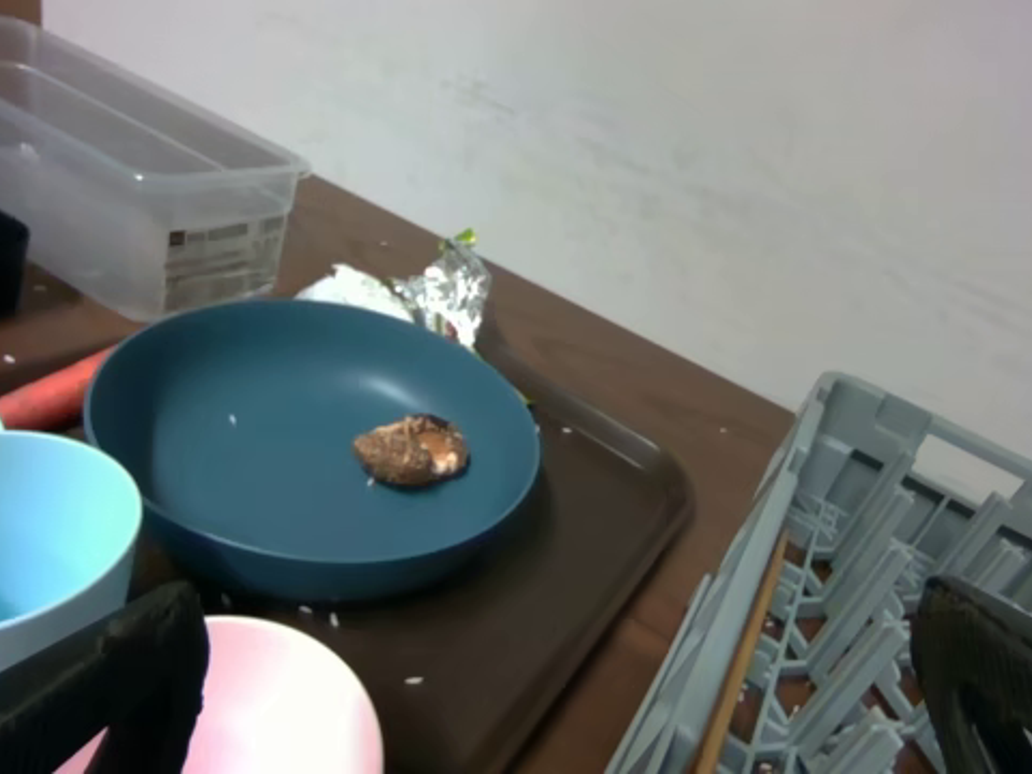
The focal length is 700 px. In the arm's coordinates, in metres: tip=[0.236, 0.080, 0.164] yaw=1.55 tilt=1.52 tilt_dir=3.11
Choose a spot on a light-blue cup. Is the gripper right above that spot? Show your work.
Light-blue cup: at (9, 506)
Going straight down, the gripper lands: below the picture
Gap right in the picture ≈ -0.147 m
Gap up in the picture ≈ 0.102 m
Picture right, in the arm's axes = (cos(yaw), sin(yaw)) = (cos(1.55), sin(1.55)) = (0.021, 1.000)
Picture up, in the arm's axes = (-sin(yaw), cos(yaw)) = (-1.000, 0.021)
Move = gap right · picture right + gap up · picture up = -0.147 · (0.021, 1.000) + 0.102 · (-1.000, 0.021) = (-0.105, -0.145) m
Goal = tip + move = (0.236, 0.080) + (-0.105, -0.145) = (0.131, -0.065) m
Distance to move = √((-0.105)² + (-0.145)²) = 0.179 m
Lined up (within 0.02 m)? 0.179 ≥ 0.02, so no
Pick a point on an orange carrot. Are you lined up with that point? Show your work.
Orange carrot: at (41, 407)
Going straight down, the gripper lands: below the picture
Gap right in the picture ≈ -0.205 m
Gap up in the picture ≈ 0.203 m
Picture right, in the arm's axes = (cos(yaw), sin(yaw)) = (cos(1.55), sin(1.55)) = (0.021, 1.000)
Picture up, in the arm's axes = (-sin(yaw), cos(yaw)) = (-1.000, 0.021)
Move = gap right · picture right + gap up · picture up = -0.205 · (0.021, 1.000) + 0.203 · (-1.000, 0.021) = (-0.207, -0.201) m
Goal = tip + move = (0.236, 0.080) + (-0.207, -0.201) = (0.029, -0.121) m
Distance to move = √((-0.207)² + (-0.201)²) = 0.289 m
Lined up (within 0.02 m)? 0.289 ≥ 0.02, so no
